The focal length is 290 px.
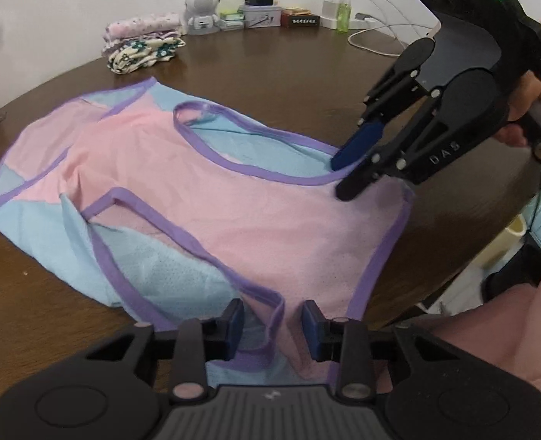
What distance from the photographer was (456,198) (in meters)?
0.242

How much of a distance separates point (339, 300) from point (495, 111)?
14.4 centimetres

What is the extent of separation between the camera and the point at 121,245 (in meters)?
0.188

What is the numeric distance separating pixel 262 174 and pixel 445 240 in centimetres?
16.6

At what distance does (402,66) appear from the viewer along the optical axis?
155 mm

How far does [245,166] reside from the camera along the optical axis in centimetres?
24.4

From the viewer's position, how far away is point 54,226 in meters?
0.200

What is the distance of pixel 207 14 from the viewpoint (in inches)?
22.66

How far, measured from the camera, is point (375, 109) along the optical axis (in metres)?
0.174

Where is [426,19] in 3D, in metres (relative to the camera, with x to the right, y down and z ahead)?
(0.620, -0.824, 0.803)

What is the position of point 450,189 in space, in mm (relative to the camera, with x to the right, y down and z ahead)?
(185, -35, 250)

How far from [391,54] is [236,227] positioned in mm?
600

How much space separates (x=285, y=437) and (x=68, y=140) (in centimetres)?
39.1

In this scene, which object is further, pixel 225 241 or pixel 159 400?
pixel 225 241

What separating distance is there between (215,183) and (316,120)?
15.1cm

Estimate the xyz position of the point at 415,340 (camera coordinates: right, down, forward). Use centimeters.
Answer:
(4.7, 3.9, 7.8)

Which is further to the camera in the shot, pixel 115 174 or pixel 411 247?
pixel 115 174

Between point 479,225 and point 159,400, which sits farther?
point 479,225

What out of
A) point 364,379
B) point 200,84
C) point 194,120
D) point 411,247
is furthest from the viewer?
point 200,84

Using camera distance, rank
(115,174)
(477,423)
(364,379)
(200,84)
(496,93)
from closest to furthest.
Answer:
(477,423) → (364,379) → (496,93) → (115,174) → (200,84)

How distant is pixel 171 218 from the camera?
205mm

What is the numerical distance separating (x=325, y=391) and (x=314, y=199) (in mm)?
177

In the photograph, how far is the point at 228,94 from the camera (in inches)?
13.75
